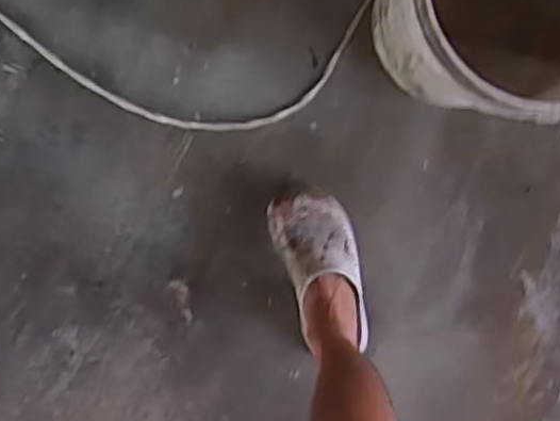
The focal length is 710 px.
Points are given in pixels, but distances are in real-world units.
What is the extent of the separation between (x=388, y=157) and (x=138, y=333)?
0.48 metres

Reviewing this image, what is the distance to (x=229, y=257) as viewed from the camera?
1112 mm

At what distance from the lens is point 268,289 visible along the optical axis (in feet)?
3.67

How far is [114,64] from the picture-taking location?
41.84 inches

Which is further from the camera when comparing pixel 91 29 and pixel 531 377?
pixel 531 377

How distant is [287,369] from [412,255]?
27.0 cm

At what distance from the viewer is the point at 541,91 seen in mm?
999

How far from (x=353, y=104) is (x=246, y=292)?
338 millimetres

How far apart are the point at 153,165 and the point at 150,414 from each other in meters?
0.40

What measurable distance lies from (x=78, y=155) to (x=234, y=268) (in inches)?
11.67

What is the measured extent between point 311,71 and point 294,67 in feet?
0.09

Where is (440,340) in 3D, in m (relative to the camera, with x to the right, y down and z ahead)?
(0.260, 0.212, 1.158)

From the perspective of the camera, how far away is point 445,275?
3.773 feet

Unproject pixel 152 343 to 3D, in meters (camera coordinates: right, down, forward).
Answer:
(-0.201, 0.210, 1.110)

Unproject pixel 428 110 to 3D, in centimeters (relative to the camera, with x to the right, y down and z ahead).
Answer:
(23.3, -15.7, 112.4)

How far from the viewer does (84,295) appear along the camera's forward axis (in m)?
1.09

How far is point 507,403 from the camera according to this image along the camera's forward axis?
119.9cm

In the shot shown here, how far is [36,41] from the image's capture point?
1046 mm

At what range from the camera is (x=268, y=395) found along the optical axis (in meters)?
1.14

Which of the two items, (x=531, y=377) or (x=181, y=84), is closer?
(x=181, y=84)
